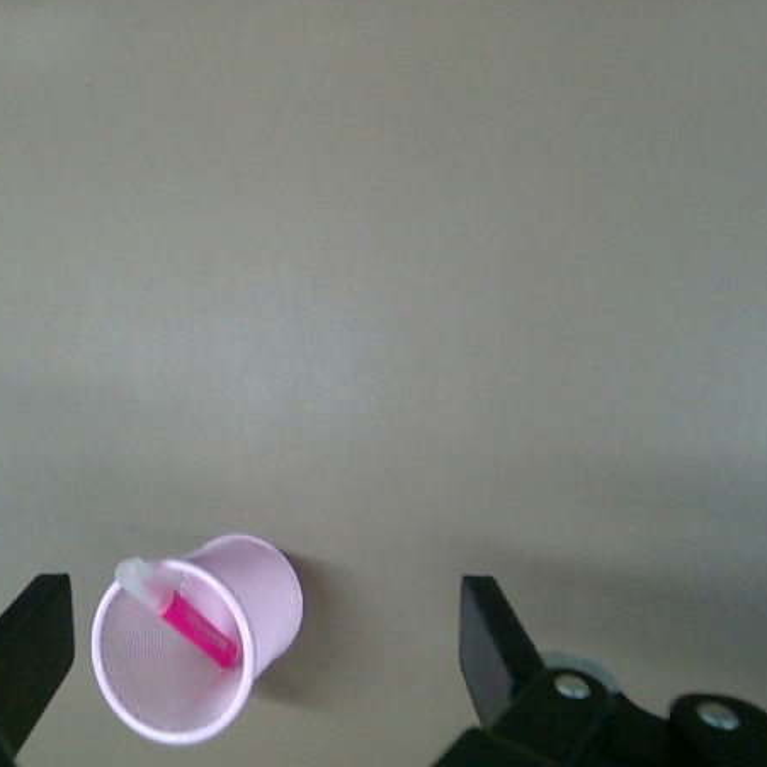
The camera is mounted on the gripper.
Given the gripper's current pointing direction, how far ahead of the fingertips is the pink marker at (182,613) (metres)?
0.192 metres
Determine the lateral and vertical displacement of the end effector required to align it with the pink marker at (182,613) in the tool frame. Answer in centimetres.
5.9 centimetres left, 9.2 centimetres down
